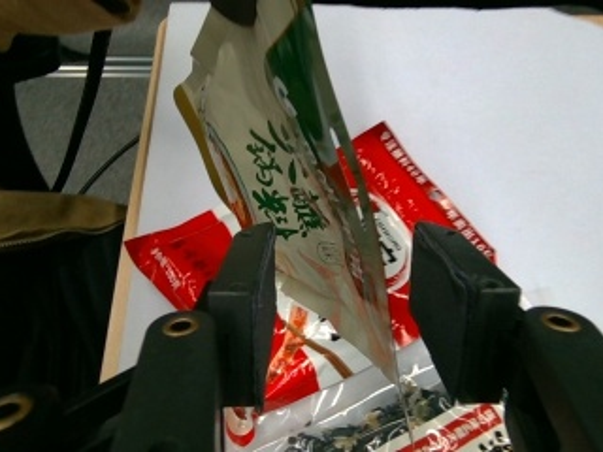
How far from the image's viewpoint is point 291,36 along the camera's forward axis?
9.6 centimetres

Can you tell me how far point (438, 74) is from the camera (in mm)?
383

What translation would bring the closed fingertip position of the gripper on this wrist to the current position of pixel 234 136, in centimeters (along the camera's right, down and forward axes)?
(-3.9, -4.4, 6.0)

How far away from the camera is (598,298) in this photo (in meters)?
0.289

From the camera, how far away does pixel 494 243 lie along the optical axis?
12.02 inches

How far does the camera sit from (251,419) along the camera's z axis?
0.760ft

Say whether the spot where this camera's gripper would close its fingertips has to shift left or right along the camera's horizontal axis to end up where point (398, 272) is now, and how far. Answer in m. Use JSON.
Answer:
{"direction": "right", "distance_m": 0.058}

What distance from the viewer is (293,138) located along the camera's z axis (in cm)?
13.1

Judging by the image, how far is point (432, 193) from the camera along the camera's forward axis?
31.8 cm

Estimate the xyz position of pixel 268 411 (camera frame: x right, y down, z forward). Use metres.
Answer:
(-0.020, 0.110, 0.243)

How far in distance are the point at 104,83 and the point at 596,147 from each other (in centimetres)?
127.9

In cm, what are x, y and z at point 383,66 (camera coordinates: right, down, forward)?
(7.7, -15.0, 38.5)

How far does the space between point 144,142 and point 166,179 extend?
5.7cm

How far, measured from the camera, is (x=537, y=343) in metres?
0.060

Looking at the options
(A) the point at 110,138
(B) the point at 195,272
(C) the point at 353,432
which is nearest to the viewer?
(C) the point at 353,432

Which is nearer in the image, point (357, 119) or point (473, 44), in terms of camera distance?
point (357, 119)

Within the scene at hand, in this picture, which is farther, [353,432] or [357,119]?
[357,119]

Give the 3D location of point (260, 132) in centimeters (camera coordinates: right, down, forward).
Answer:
(-1.5, -3.5, 15.6)

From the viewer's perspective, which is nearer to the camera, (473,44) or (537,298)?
(537,298)

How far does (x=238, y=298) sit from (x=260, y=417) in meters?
0.200

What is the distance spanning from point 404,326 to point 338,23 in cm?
30.4

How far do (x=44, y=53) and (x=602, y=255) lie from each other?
48.3 centimetres

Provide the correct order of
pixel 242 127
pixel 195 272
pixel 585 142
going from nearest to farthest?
pixel 242 127
pixel 195 272
pixel 585 142

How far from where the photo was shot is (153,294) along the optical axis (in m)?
0.281

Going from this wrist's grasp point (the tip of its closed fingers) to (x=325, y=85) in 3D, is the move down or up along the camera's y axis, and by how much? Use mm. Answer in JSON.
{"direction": "up", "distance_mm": 39}

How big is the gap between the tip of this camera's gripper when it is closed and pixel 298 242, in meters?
0.056

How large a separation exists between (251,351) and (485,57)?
1.370ft
